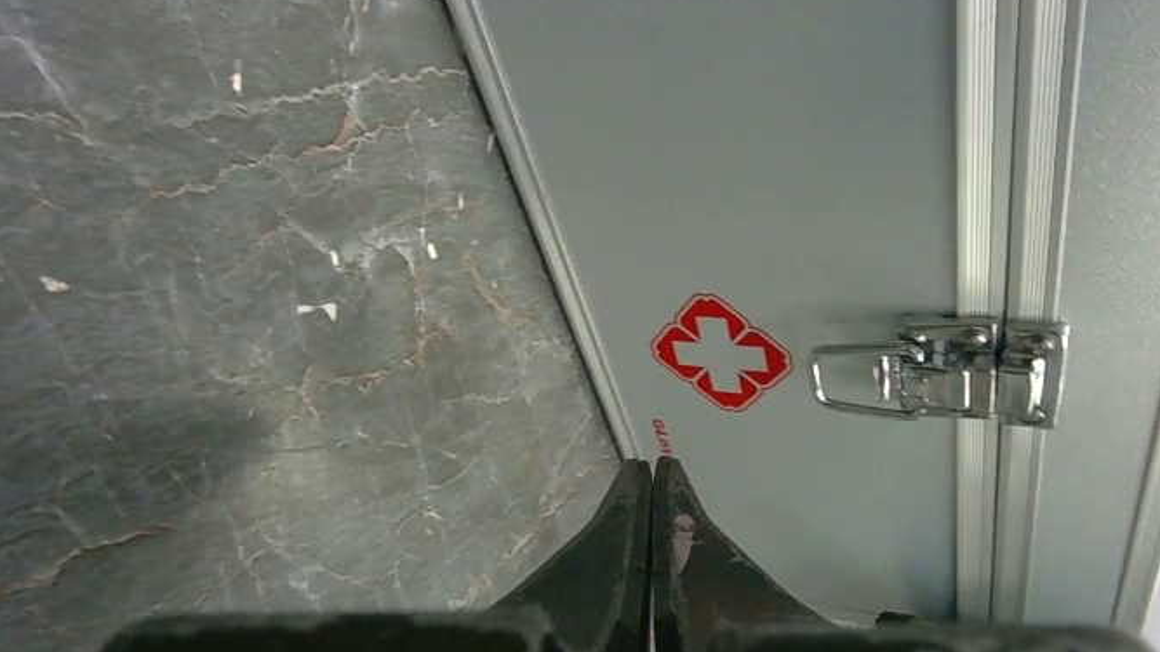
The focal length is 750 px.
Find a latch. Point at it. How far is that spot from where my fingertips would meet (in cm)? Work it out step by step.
Where the fingertips would meet: at (652, 475), depth ≈ 14.9 cm
Latch: at (971, 369), depth ≈ 17.2 cm
Forward = object depth − fingertip depth = 17.2 − 14.9 = 2.3 cm
Right of the fingertips ≈ 7.3 cm
Down from the fingertips ≈ -2.1 cm
Total distance = √(forward² + right² + down²) = √(2.3² + 7.3² + (-2.1)²) = 7.9 cm
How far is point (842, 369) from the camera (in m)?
0.19
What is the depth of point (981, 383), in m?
0.17
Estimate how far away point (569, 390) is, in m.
0.23
